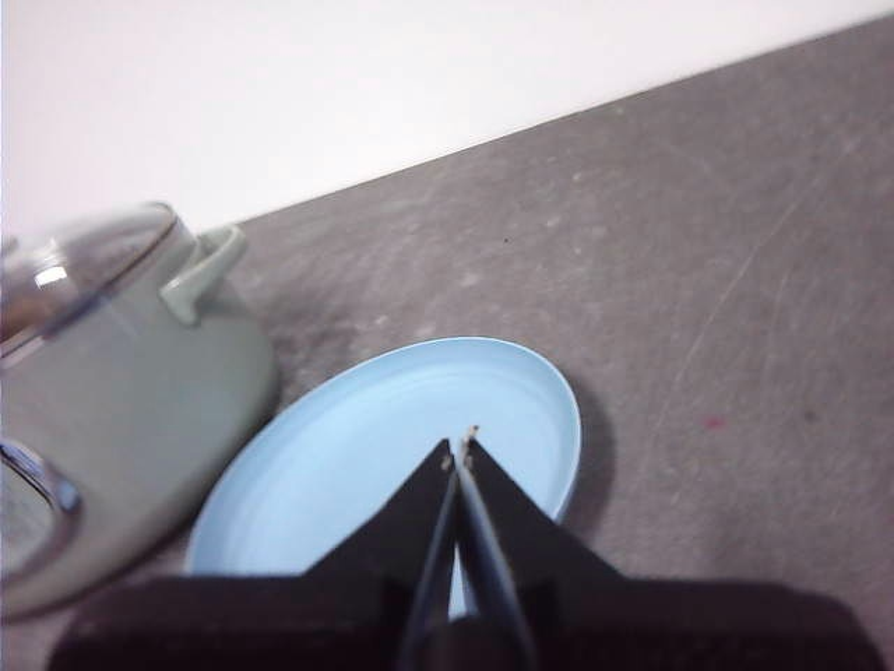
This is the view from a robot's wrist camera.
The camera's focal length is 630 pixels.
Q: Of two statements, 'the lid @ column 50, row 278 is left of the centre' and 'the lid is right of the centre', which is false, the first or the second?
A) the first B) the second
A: B)
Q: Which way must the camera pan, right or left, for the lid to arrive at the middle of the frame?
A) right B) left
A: B)
